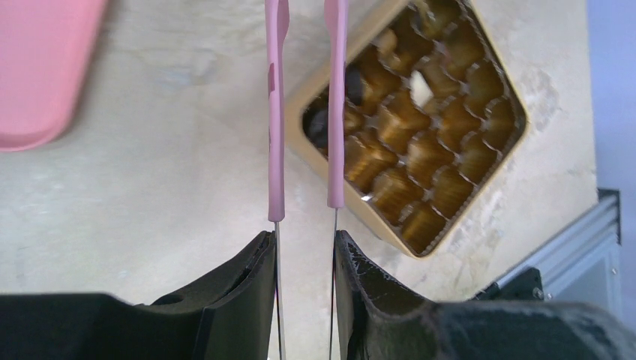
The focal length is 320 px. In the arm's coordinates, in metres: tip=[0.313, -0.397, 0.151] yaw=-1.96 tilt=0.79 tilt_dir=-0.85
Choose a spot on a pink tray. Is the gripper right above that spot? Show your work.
Pink tray: pixel (49, 29)
Where the gripper would land: (246, 192)
Error right in the image ≈ -0.119 m
Error up in the image ≈ 0.112 m
Image right, in the arm's axes = (cos(yaw), sin(yaw)) = (cos(-1.96), sin(-1.96)) = (-0.379, -0.925)
Image up, in the arm's axes = (-sin(yaw), cos(yaw)) = (0.925, -0.379)
Move = error right * image right + error up * image up = -0.119 * (-0.379, -0.925) + 0.112 * (0.925, -0.379) = (0.149, 0.068) m
Goal = tip + move = (0.313, -0.397) + (0.149, 0.068) = (0.462, -0.329) m
Length of the move = sqrt(0.149^2 + 0.068^2) = 0.164 m
Lined up (within 0.02 m)? 0.164 >= 0.02, so no
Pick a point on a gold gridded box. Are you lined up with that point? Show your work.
Gold gridded box: pixel (427, 149)
Where the gripper would land: (246, 192)
Error right in the image ≈ 0.151 m
Error up in the image ≈ 0.036 m
Image right, in the arm's axes = (cos(yaw), sin(yaw)) = (cos(-1.96), sin(-1.96)) = (-0.379, -0.925)
Image up, in the arm's axes = (-sin(yaw), cos(yaw)) = (0.925, -0.379)
Move = error right * image right + error up * image up = 0.151 * (-0.379, -0.925) + 0.036 * (0.925, -0.379) = (-0.024, -0.153) m
Goal = tip + move = (0.313, -0.397) + (-0.024, -0.153) = (0.289, -0.550) m
Length of the move = sqrt((-0.024)^2 + (-0.153)^2) = 0.155 m
Lined up (within 0.02 m)? 0.155 >= 0.02, so no
